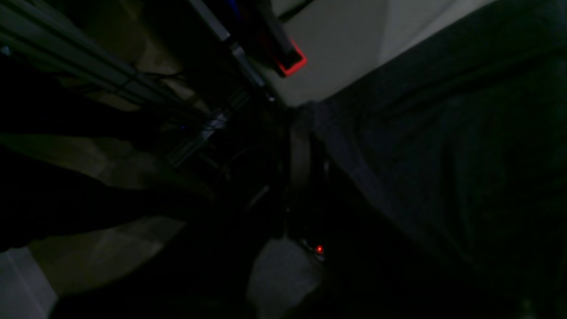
Depth-wise, of the spot at pixel x=91, y=73 and the spot at pixel x=420, y=201, the nearer is the spot at pixel x=420, y=201.
In camera coordinates, the spot at pixel x=281, y=250 has a depth of 100.8 cm.
The camera's distance to the spot at pixel x=155, y=228 is greater than its distance to the spot at pixel x=547, y=107 by 79.0 cm.
